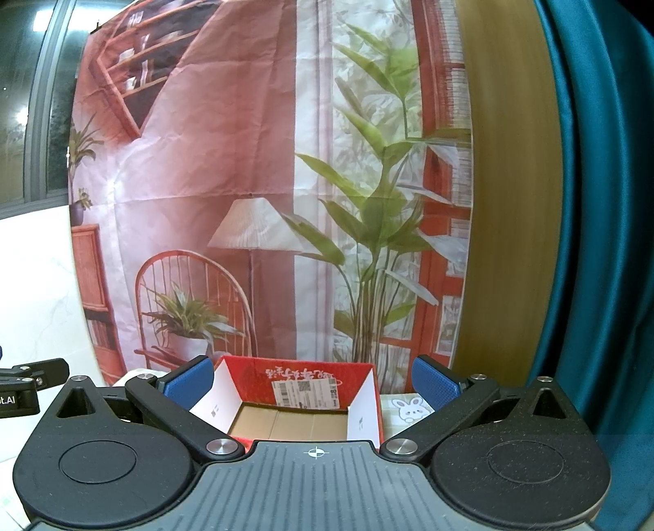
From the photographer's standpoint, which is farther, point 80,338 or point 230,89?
point 80,338

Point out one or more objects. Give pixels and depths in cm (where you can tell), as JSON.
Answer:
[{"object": "white shipping label", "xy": [305, 393], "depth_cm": 60.3}, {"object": "teal curtain", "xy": [605, 204]}]

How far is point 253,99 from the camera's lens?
61.5cm

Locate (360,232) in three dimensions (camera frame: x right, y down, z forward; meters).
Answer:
(0.107, -0.117, 0.658)

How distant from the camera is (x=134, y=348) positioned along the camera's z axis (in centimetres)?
92.7

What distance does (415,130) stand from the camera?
56.4cm

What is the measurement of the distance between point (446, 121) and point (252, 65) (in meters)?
0.471

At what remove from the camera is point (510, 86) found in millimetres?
479

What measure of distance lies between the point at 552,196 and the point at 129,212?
3.732 feet

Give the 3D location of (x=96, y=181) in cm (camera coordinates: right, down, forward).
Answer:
(-70.0, -33.9, 77.3)

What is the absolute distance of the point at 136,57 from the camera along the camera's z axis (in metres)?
0.624

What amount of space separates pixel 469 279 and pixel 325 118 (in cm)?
48.5

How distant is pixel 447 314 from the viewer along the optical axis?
26.09 inches

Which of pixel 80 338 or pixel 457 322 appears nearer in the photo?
pixel 457 322

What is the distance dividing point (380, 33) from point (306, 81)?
0.705 ft

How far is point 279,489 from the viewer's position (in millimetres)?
46

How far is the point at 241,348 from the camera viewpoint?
0.815 meters
